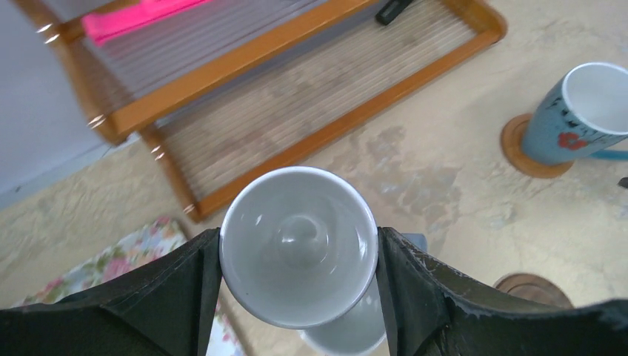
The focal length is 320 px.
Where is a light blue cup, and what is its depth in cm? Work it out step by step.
Location: (578, 122)
Opposite edges: (574, 67), (574, 159)
Size in pixels = 159 - 67 = 92 px
Real size ≈ 9.4 cm
Depth = focal length · real size / size in pixels = 320 · 9.4 / 92 = 32.7 cm
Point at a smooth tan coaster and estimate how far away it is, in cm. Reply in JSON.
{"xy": [539, 170], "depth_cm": 38.8}
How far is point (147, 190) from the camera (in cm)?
40.5
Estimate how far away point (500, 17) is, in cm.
43.6
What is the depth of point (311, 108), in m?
0.438
